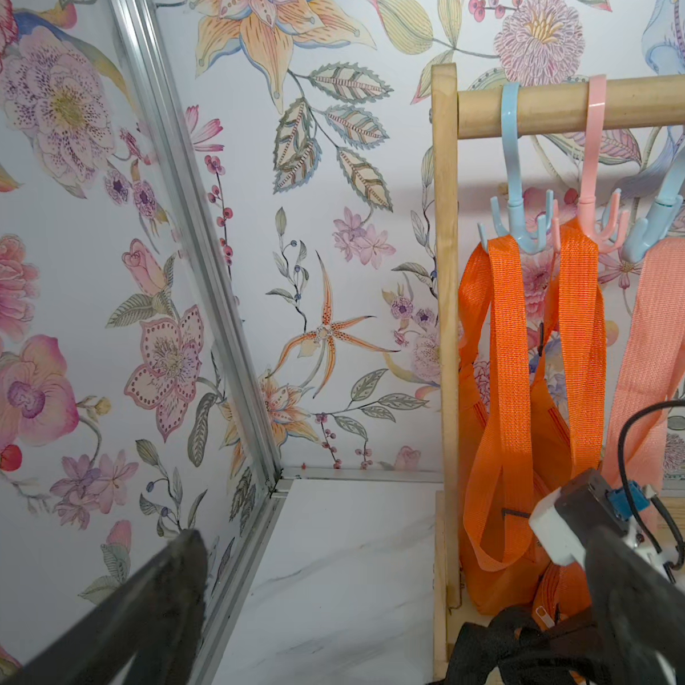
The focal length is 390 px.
- How far to the left or right of where the gripper is pointing is the orange strap at [675, 279]? Answer in a sentence.
- Compared with the fingertips, the orange strap at [675, 279] sits off to the side by 20.7 cm right.
- Gripper needs to go left or right to reach the pink hook at [611, 238]? Answer in a sentence.
- Horizontally, the pink hook at [611, 238] is offset from the gripper to the right.
- To center the gripper on the blue hook at [649, 232], go left or right? Answer in a sentence.
- The side of the gripper that the blue hook at [649, 232] is on is the right.
